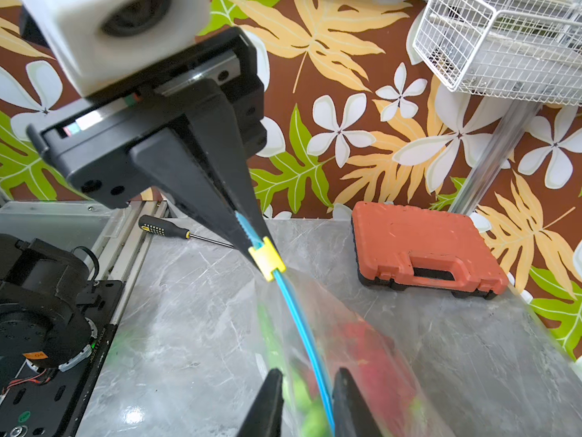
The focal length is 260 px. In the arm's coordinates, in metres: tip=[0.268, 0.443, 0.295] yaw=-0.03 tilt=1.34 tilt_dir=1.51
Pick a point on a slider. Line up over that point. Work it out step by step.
Slider: at (267, 259)
Spot straight below the gripper: (308, 382)
Error right in the image ≈ -0.020 m
Error up in the image ≈ 0.047 m
Image right, in the arm's axes = (cos(yaw), sin(yaw)) = (cos(-0.03), sin(-0.03)) = (1.000, -0.030)
Image up, in the arm's axes = (-sin(yaw), cos(yaw)) = (0.030, 1.000)
Move = error right · image right + error up · image up = -0.020 · (1.000, -0.030) + 0.047 · (0.030, 1.000) = (-0.019, 0.048) m
New position = tip + move = (0.268, 0.443) + (-0.019, 0.048) = (0.249, 0.491) m
Length of the move = √((-0.019)² + 0.048²) = 0.052 m
Lined up before moving (within 0.02 m)? 0.052 ≥ 0.02, so no
